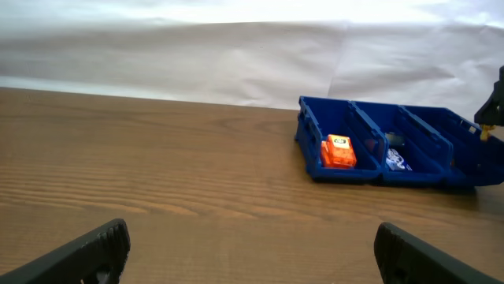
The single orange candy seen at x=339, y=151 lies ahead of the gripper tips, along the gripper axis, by 0.283 m.
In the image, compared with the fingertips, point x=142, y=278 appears lower.
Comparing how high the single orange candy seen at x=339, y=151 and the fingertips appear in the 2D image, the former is higher.
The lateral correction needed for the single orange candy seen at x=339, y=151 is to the right.
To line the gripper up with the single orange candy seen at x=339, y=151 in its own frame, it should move 0.126 m right and 0.114 m down.
